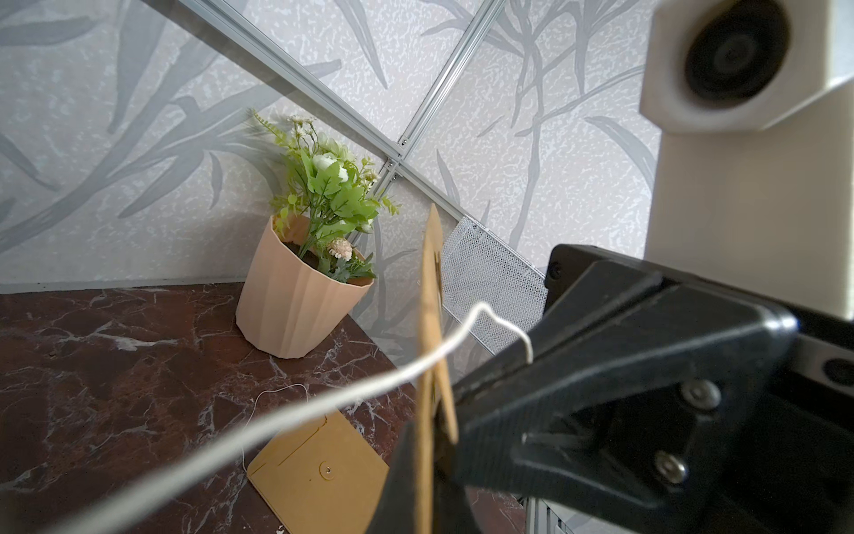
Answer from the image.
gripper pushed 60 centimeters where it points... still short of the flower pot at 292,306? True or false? false
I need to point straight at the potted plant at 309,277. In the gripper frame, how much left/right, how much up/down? left 17.2 centimeters, down 12.8 centimeters
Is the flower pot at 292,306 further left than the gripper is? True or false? true
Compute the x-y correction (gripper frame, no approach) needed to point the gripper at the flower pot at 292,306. left 20.8 centimeters, down 17.7 centimeters
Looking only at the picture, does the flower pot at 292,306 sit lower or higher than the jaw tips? higher
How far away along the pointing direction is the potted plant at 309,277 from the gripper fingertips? approximately 33.0 centimeters
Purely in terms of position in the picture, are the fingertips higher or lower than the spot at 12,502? higher
